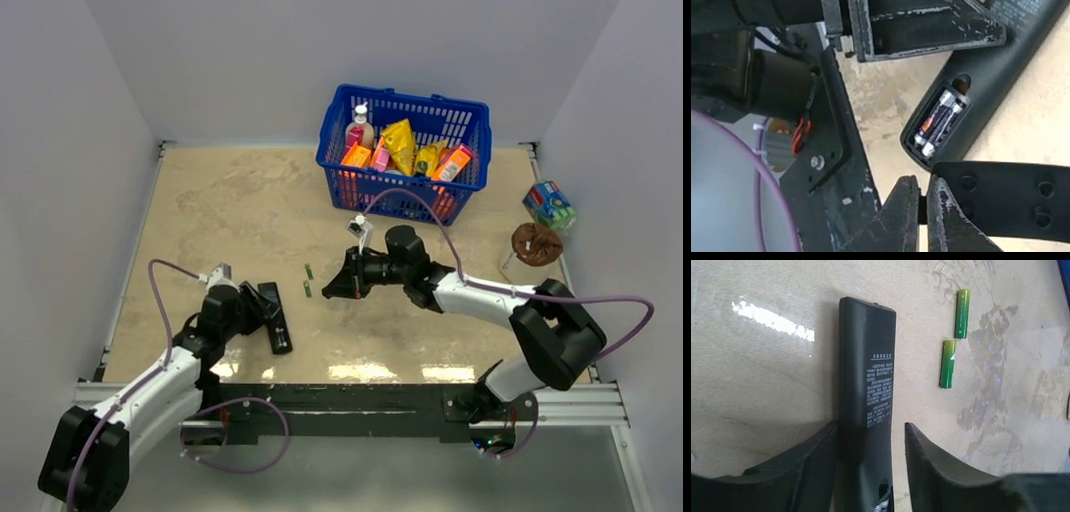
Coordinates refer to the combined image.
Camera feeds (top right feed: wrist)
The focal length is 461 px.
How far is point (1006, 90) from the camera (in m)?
0.295
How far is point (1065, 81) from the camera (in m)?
0.270
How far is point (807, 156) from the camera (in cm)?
44.4
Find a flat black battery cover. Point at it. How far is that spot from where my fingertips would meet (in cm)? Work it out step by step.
Where the fingertips would meet: pixel (924, 187), depth ≈ 14.9 cm
Flat black battery cover: pixel (1025, 201), depth ≈ 14.3 cm
Forward = object depth - fingertip depth = 14.3 - 14.9 = -0.6 cm
Right of the fingertips ≈ 3.1 cm
Down from the fingertips ≈ 0.4 cm
Straight-line distance = sqrt(forward^2 + right^2 + down^2) = sqrt((-0.6)^2 + 3.1^2 + 0.4^2) = 3.2 cm
